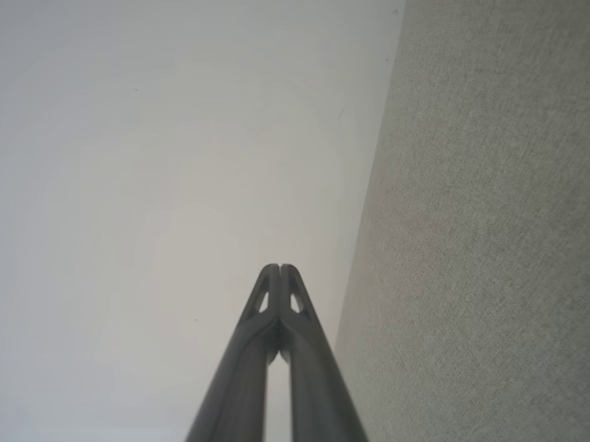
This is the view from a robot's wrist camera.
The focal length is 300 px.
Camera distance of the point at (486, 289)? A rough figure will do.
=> Approx. 18 centimeters.
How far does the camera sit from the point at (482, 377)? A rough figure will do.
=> Approx. 19 centimeters.
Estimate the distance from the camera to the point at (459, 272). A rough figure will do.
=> Approx. 21 centimeters.
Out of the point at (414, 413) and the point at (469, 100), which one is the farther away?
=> The point at (414, 413).
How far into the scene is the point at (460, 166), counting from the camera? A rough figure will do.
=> Approx. 21 centimeters.
